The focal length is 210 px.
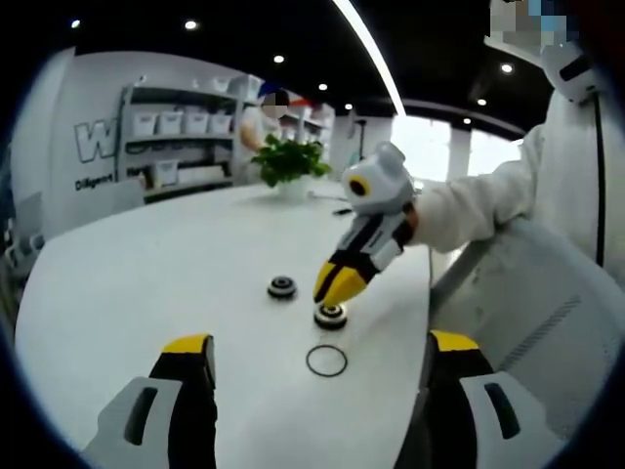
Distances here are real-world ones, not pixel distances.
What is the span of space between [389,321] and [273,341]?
0.155 meters

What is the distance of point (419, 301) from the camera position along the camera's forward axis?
30.2cm

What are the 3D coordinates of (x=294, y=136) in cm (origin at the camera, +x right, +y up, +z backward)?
(-43.2, 191.7, -349.1)

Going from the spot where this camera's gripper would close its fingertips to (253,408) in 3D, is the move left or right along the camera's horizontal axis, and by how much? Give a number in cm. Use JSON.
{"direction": "left", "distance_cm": 6.1}

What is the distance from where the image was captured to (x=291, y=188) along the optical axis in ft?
2.964

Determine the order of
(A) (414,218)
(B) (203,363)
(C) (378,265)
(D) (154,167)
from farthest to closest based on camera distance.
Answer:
(D) (154,167)
(A) (414,218)
(C) (378,265)
(B) (203,363)

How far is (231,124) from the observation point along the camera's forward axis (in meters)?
2.217

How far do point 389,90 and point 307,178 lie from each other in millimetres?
3542

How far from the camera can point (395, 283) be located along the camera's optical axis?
1.156 ft

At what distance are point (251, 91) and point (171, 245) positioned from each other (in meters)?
2.807

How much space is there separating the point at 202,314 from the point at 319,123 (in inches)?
174.56

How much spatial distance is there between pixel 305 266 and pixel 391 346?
222mm

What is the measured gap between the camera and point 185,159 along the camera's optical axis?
218.1 centimetres

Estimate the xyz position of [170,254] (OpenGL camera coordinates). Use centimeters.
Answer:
(-32.1, -3.2, -37.0)

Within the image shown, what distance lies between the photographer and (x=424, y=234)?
248mm

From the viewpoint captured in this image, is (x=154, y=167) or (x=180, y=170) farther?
(x=180, y=170)

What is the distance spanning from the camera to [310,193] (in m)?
1.129

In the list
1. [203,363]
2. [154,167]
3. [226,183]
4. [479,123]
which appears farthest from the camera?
[479,123]

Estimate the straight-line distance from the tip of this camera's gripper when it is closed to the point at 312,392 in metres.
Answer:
0.096

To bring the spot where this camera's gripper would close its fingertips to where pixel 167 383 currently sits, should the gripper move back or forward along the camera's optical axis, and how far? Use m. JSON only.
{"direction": "back", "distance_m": 0.068}

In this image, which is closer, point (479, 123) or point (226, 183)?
point (226, 183)

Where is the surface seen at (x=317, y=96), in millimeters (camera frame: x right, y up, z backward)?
(2, 3315, -3968)

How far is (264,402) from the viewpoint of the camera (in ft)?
0.465

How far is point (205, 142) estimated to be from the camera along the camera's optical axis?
2197mm

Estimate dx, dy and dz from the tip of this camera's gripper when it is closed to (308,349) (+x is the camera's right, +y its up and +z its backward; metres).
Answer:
(-0.014, -0.064, -0.095)

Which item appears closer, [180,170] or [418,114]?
[180,170]

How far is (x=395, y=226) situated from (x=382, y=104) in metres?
5.702
